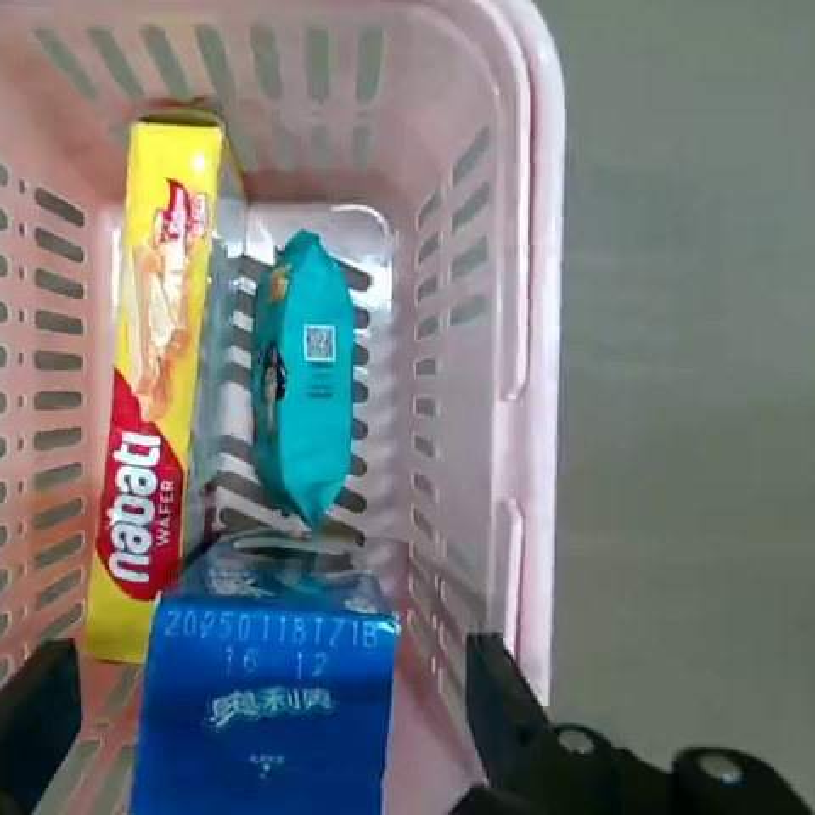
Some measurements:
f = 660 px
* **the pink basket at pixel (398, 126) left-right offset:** right 4.0 cm
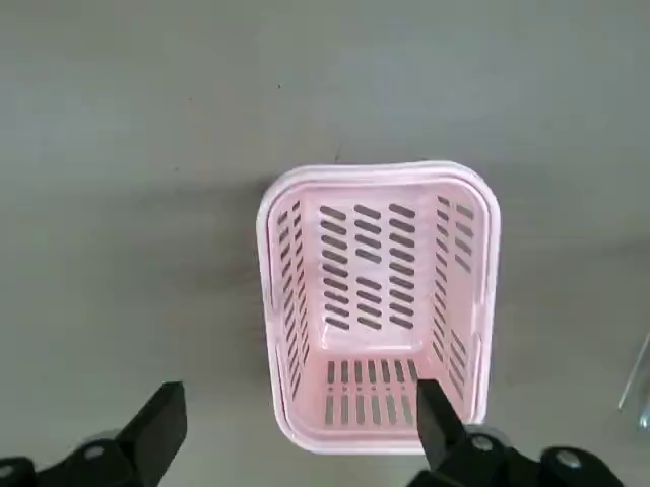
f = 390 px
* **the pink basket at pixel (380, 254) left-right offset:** right 7.3 cm
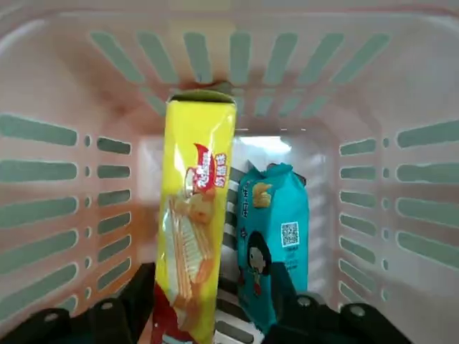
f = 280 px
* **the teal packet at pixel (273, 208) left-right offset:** right 3.5 cm
